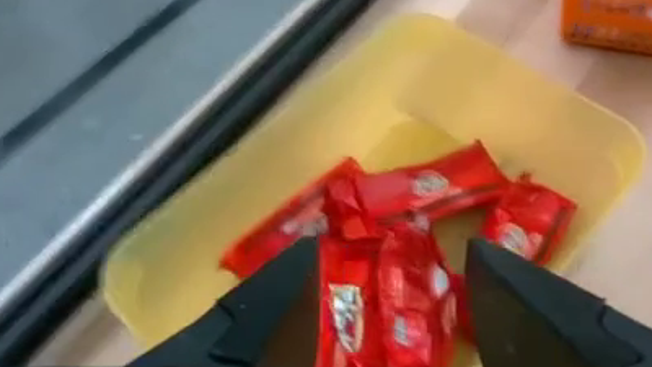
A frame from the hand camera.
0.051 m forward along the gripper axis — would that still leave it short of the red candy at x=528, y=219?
yes
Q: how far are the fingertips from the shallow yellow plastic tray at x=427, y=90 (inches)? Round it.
7 in
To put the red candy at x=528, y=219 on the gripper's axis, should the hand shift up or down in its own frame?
down
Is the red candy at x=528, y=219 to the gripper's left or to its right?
right
